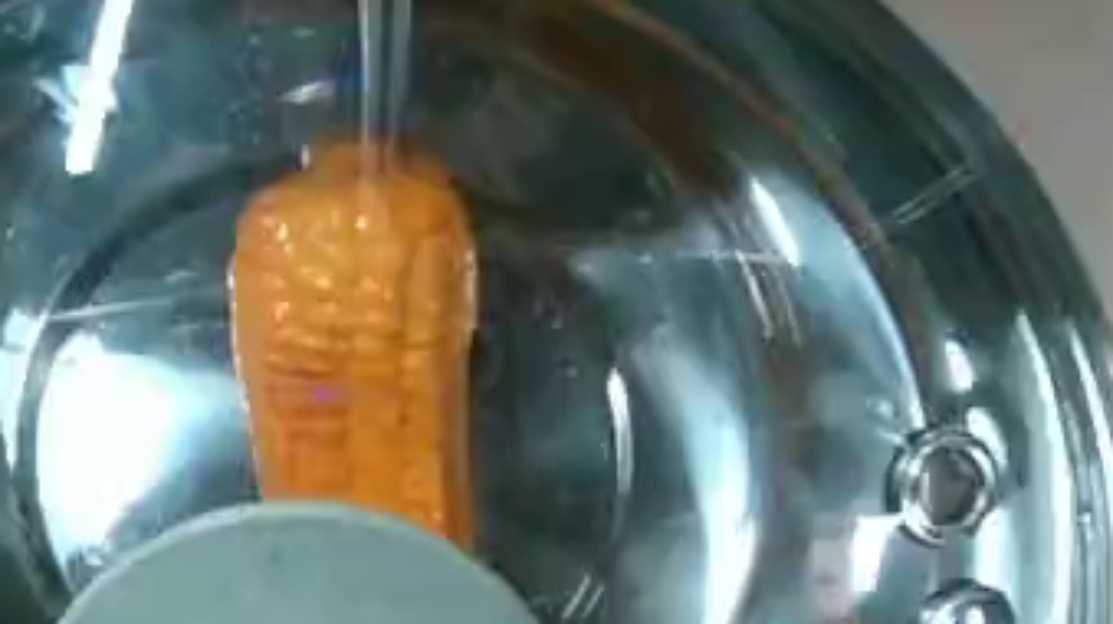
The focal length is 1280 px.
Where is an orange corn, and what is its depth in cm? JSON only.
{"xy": [356, 251], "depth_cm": 21.8}
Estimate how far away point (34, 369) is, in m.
0.287
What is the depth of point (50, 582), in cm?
29.4
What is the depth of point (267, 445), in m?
0.229
